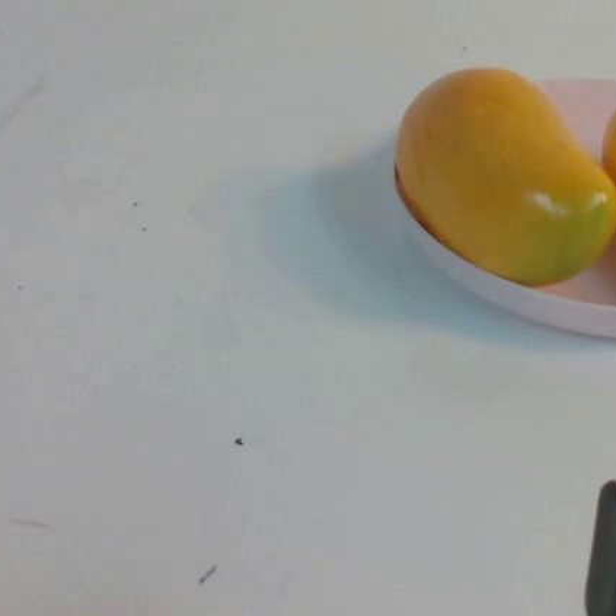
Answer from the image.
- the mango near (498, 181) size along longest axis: 0.092 m
